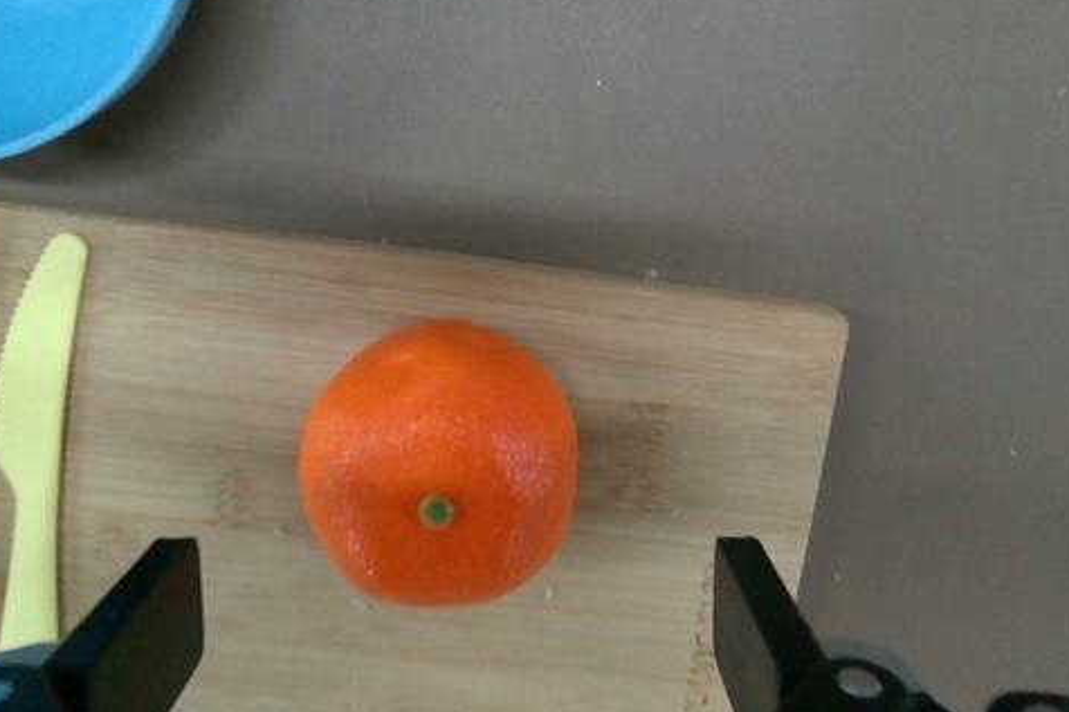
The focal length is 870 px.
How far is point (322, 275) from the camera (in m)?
0.260
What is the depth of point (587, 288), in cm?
26.3
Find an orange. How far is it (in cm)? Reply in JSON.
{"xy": [441, 441], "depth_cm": 20.9}
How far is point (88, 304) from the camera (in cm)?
25.8
